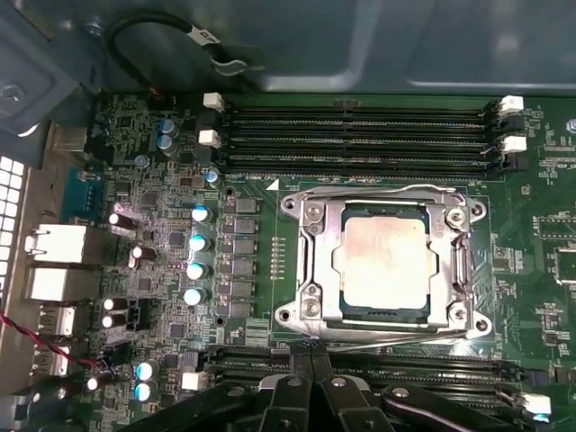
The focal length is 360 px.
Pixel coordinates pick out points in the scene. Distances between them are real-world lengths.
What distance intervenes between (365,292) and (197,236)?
0.085 metres

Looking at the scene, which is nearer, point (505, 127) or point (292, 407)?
point (292, 407)

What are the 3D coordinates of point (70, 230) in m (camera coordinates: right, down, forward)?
(-0.097, 0.005, 0.159)

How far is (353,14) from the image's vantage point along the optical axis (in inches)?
5.60

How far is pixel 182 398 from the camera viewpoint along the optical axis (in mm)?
163

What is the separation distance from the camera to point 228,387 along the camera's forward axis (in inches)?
4.38

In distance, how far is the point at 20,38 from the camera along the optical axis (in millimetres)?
122

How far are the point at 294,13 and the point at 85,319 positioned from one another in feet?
0.561

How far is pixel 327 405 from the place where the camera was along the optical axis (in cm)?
10.1

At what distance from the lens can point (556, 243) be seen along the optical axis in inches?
6.84

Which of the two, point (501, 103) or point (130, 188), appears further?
point (130, 188)

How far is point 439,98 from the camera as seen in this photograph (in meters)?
0.188

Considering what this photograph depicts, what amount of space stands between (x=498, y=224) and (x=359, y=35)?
11.3 cm

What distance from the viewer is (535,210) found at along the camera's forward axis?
177 millimetres

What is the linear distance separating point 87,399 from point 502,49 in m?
0.254

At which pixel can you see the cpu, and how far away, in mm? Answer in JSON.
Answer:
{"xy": [386, 263], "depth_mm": 169}

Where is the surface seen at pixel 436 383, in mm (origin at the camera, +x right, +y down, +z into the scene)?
(69, 75, 162)

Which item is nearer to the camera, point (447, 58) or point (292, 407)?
point (292, 407)
